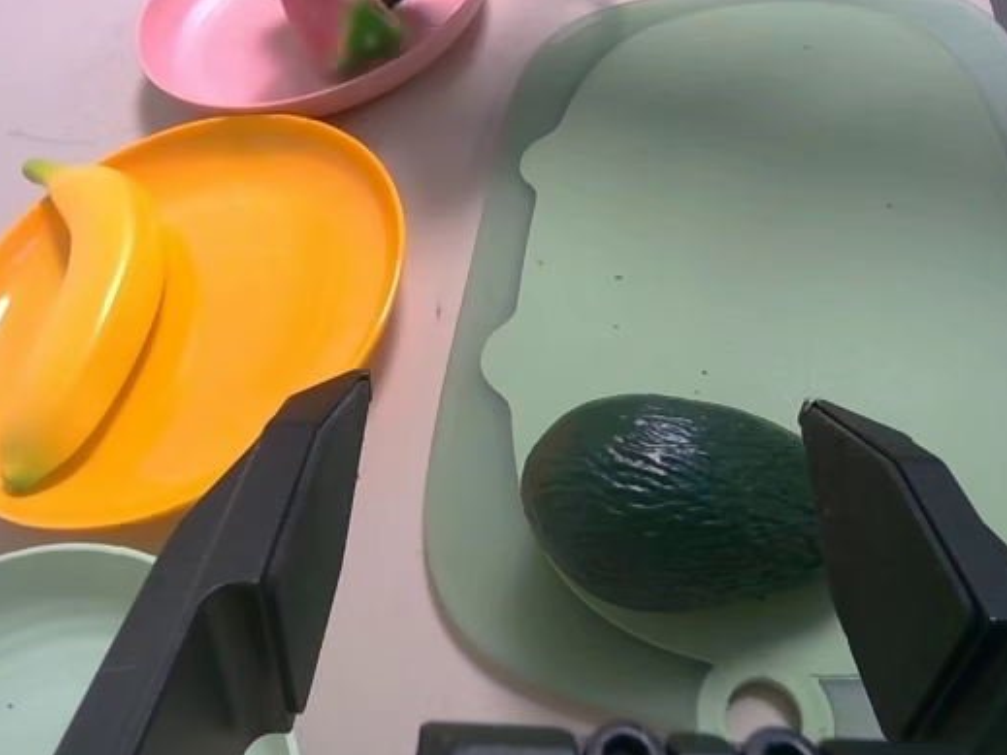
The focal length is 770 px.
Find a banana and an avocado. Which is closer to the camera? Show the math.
Banana: pixel (94, 330), depth ~ 29.5 cm
Avocado: pixel (668, 503), depth ~ 17.0 cm
Comparison: 17.0 < 29.5
Closer to the camera: avocado
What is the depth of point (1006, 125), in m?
0.277
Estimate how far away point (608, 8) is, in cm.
37.5
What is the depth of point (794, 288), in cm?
26.2
